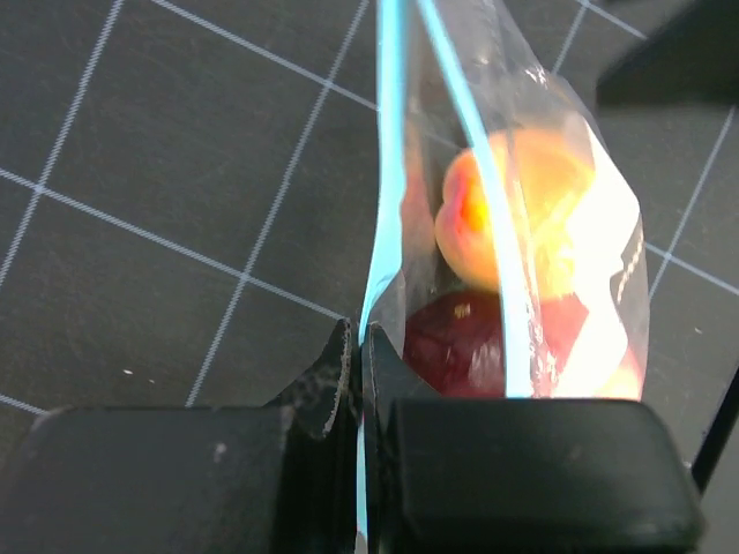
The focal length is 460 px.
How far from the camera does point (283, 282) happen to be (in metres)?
0.237

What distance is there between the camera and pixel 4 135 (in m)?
0.217

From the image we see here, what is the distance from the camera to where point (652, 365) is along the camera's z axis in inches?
10.45

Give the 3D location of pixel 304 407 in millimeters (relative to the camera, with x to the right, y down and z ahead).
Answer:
(-11, 22, 78)

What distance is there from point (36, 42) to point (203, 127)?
8.6cm

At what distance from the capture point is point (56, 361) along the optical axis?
0.226 meters

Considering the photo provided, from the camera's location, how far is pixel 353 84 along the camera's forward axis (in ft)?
0.771

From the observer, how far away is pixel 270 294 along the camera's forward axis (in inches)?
9.31

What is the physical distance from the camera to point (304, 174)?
0.235m

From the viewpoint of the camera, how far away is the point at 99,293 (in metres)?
0.226

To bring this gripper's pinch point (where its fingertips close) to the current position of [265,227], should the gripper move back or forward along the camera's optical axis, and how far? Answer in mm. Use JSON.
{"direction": "forward", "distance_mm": 85}

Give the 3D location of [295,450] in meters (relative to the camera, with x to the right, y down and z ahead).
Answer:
(-0.006, 0.015, 0.038)

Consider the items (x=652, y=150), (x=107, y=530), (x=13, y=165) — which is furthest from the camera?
(x=652, y=150)

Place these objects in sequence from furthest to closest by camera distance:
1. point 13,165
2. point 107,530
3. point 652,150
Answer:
point 652,150 > point 13,165 > point 107,530

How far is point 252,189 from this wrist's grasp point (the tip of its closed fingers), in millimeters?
119

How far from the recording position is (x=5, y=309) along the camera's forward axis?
222 millimetres

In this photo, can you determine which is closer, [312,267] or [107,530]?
[107,530]

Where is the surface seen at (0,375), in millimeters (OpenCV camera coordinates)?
(-184, 48, 223)

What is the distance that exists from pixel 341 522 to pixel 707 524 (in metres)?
0.312

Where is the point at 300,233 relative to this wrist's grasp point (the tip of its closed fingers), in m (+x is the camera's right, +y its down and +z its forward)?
(-0.033, -0.042, 0.087)

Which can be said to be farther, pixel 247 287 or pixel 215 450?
pixel 247 287

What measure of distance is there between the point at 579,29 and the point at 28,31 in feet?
0.924

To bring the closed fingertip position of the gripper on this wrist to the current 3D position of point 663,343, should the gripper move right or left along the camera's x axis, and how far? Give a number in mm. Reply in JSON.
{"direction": "right", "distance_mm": 177}

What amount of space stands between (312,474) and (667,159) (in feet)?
0.947

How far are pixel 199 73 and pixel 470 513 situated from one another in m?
0.247

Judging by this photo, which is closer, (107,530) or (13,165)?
(107,530)

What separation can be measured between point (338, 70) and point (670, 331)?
24.1 centimetres
